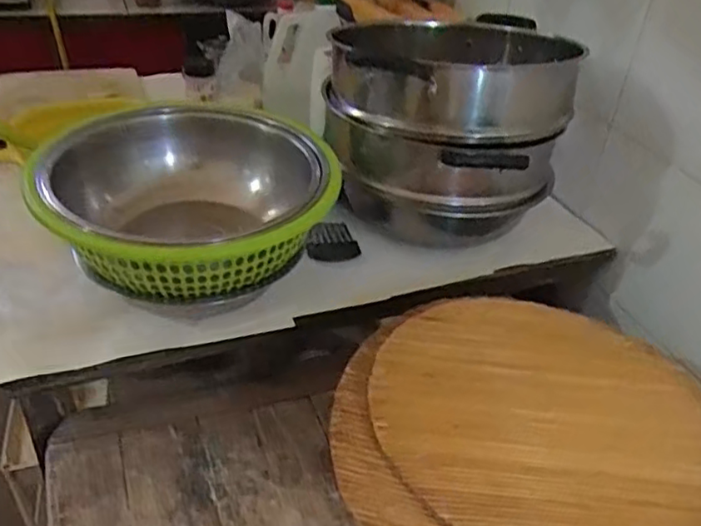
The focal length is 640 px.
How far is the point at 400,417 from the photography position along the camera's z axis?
0.65 metres

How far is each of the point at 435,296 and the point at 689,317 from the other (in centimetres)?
37.7

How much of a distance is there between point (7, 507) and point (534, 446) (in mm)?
1467

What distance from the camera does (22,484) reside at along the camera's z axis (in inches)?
51.06

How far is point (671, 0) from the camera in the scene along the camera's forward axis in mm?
875

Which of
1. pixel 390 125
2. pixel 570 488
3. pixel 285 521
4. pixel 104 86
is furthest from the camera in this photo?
pixel 104 86

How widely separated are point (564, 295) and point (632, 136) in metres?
0.27

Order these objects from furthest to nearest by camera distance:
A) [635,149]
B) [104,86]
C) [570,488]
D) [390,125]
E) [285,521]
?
[104,86], [635,149], [390,125], [285,521], [570,488]

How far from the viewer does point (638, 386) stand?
2.403ft

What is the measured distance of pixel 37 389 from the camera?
76.6cm

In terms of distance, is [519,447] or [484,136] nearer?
[519,447]

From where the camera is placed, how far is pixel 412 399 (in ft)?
2.20

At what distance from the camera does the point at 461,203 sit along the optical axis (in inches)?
34.72

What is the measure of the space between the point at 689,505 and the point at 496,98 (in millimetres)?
494

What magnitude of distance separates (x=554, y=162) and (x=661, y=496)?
0.60 metres

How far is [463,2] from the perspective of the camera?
1.42 m

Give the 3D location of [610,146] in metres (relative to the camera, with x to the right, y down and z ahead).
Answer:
(0.416, -0.187, 1.025)

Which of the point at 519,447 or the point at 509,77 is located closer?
the point at 519,447

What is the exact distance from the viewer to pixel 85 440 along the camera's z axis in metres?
0.78

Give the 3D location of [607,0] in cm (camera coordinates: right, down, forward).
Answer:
(36.6, -37.4, 91.3)

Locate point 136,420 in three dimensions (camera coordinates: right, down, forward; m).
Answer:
(-0.272, 0.201, 0.817)

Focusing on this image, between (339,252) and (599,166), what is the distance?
45.3 cm

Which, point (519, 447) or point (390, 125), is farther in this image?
point (390, 125)
